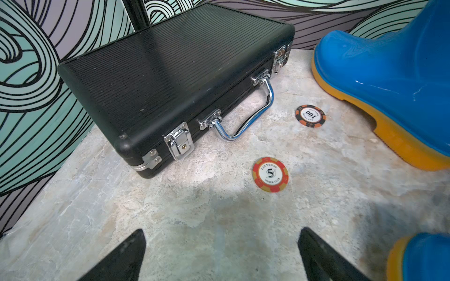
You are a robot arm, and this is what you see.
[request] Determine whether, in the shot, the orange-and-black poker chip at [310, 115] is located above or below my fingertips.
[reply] above
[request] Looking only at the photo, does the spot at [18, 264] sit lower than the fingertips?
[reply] yes
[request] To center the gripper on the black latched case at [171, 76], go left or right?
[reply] left
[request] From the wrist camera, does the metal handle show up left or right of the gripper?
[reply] left
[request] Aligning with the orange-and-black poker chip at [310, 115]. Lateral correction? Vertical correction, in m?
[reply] 0.129 meters to the right / 0.018 meters up
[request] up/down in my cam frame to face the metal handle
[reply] up
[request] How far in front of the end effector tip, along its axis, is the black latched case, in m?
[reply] about 0.139 meters
